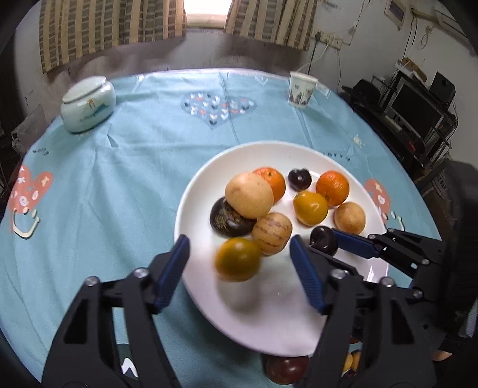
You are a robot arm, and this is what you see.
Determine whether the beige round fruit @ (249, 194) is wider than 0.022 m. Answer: yes
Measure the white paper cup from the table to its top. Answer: 0.081 m
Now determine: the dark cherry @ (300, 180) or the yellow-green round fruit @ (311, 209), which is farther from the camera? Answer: the dark cherry
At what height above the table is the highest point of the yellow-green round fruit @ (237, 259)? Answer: 0.040 m
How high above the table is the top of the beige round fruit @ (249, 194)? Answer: 0.060 m
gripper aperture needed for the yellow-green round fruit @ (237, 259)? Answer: 0.037 m
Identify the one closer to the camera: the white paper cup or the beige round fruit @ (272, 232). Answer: the beige round fruit
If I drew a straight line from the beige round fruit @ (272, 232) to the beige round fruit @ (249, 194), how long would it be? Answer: 0.039 m
